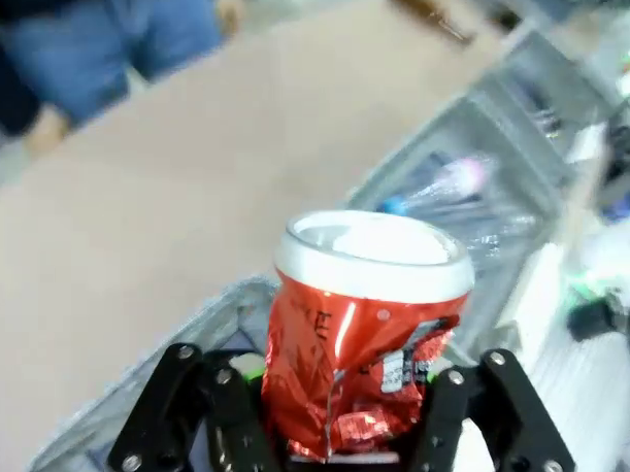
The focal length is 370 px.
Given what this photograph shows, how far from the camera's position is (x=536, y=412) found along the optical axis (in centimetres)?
8.0

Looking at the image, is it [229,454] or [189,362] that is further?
[189,362]

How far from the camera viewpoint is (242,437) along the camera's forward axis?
0.261 feet

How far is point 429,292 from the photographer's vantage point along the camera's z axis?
0.306 feet

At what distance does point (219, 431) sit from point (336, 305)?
43mm

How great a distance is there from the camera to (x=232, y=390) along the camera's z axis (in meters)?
0.096

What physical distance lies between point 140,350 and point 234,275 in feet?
0.399

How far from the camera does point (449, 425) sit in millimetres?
81

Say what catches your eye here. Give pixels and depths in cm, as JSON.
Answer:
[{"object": "crushed red can", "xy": [365, 315], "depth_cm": 9.0}]

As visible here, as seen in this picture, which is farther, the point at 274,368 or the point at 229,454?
the point at 274,368

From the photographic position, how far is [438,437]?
0.078 meters

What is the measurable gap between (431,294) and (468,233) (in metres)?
0.408

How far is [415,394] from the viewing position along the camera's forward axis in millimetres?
95

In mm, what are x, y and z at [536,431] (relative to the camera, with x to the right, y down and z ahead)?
(56, 49, 74)

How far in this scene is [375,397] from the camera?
0.093 meters

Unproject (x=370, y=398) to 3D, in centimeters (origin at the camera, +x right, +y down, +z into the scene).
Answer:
(1.5, 4.3, 9.2)

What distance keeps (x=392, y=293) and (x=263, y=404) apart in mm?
50
